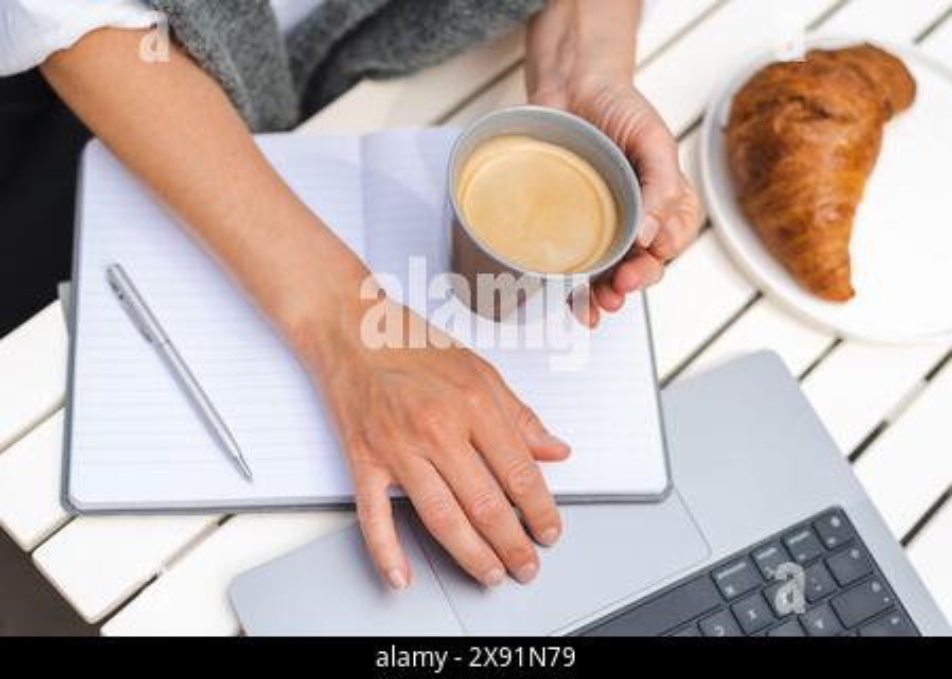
Is the silver pen small enough across to fit a 1.9 centimetres opening?
1. Yes
2. No
1.
How long is the open notebook at its longest point?
1. 8 centimetres
2. 28 centimetres
3. 15 centimetres
2.
How long is the laptop, as best you can tell?
1. 84 centimetres
2. 31 centimetres
3. 51 centimetres
2.
Hey, how wide's the croissant?
1. 17 centimetres
2. 8 centimetres
2.
How far away does the croissant sit from the point where this was shot?
1. 21 centimetres
2. 77 centimetres
3. 11 centimetres
4. 40 centimetres
2.
How wide is the silver coffee cup from the gripper's point of view?
1. 35 centimetres
2. 4 centimetres
3. 18 centimetres
4. 9 centimetres
4.
